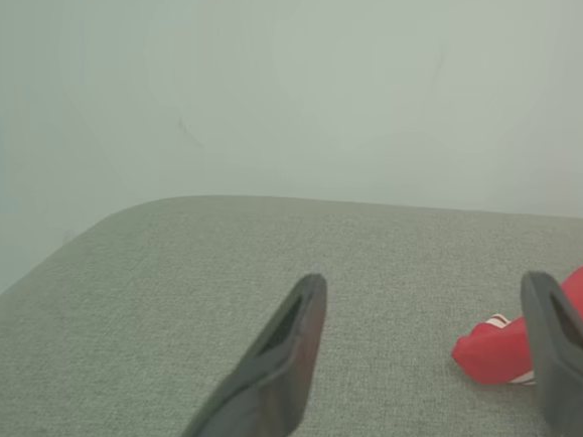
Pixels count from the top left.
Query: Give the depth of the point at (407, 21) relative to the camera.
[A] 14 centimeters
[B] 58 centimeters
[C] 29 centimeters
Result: [B]
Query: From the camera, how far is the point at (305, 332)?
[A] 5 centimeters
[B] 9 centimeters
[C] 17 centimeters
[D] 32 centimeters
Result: [B]
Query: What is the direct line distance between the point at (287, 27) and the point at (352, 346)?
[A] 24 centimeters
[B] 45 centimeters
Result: [B]
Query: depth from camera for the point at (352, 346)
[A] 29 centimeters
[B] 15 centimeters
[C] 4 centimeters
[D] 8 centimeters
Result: [A]
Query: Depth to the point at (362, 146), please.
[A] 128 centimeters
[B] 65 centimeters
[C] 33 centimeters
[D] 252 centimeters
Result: [B]
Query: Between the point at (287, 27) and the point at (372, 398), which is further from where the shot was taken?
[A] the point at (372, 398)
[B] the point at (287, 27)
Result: [B]
